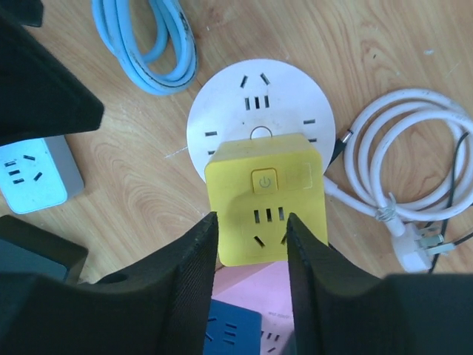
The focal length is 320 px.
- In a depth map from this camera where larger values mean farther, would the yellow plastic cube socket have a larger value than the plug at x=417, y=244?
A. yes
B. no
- B. no
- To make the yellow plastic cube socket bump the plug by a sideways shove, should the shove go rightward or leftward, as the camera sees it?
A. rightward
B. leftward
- A. rightward
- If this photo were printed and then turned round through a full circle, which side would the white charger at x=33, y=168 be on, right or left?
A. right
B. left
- B. left
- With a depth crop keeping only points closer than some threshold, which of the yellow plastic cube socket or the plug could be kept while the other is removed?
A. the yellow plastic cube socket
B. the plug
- A. the yellow plastic cube socket
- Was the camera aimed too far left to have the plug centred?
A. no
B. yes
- B. yes
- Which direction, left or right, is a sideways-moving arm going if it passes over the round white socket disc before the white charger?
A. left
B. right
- A. left
